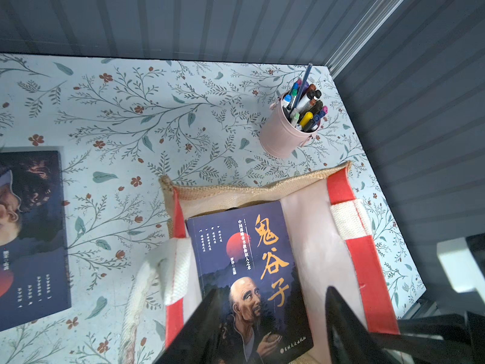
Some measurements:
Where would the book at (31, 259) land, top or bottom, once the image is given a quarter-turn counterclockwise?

bottom

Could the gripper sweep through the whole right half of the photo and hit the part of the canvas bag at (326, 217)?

yes

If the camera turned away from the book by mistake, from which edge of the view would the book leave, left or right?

left

